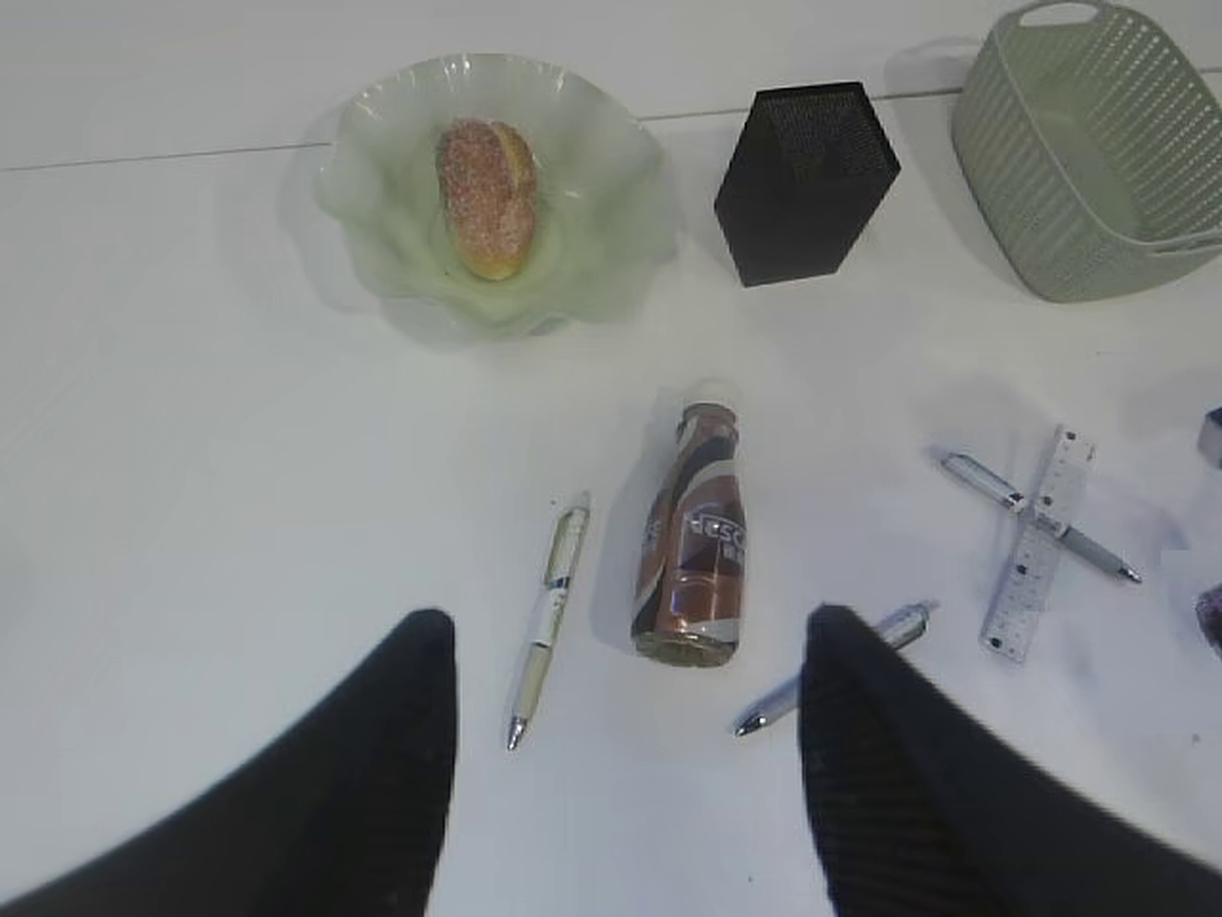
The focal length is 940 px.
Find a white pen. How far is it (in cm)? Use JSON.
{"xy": [569, 526], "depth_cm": 54.0}
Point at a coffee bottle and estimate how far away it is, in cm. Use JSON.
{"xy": [694, 553], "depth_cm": 49.2}
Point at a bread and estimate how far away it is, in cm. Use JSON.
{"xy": [485, 167], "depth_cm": 57.0}
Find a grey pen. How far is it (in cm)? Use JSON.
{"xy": [902, 625], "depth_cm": 54.7}
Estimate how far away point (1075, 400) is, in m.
0.643
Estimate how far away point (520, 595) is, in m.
0.526
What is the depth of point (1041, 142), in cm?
61.9
